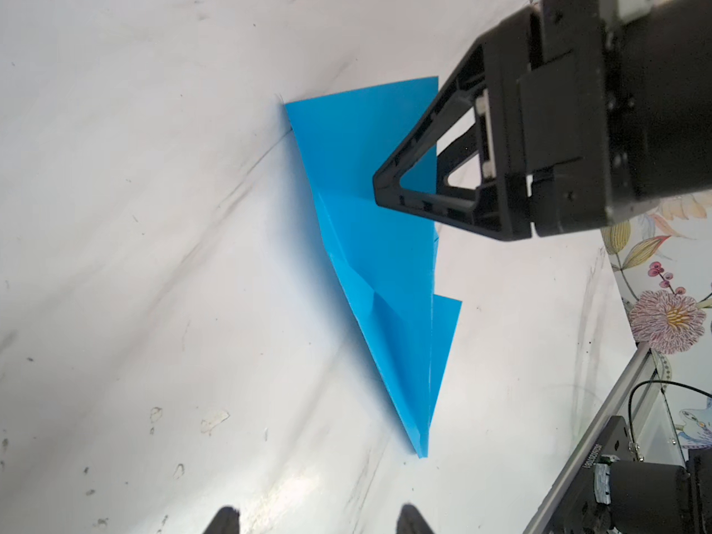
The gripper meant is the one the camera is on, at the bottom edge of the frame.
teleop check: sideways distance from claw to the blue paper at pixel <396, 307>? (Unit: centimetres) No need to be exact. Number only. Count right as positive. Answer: 5
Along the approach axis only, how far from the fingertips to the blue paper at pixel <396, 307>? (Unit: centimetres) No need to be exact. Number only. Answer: 13
